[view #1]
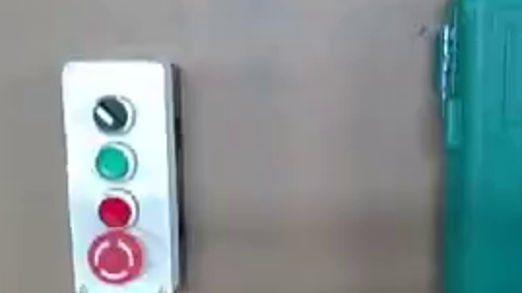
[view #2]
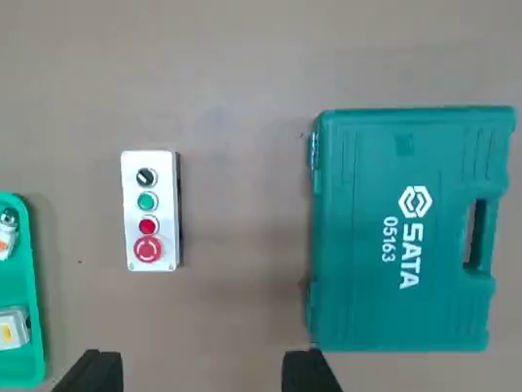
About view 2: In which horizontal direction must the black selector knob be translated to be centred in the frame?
right
